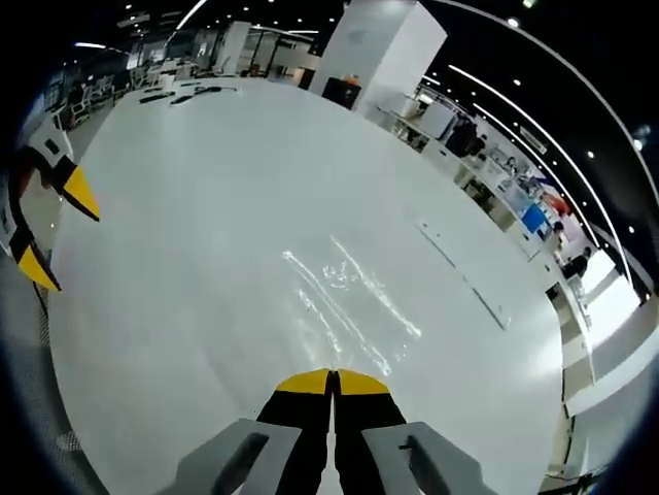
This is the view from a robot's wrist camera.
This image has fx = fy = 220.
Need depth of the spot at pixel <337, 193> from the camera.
352mm.
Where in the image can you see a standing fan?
No standing fan in view, so I can't say.
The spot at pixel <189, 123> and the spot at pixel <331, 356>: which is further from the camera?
The spot at pixel <189, 123>.
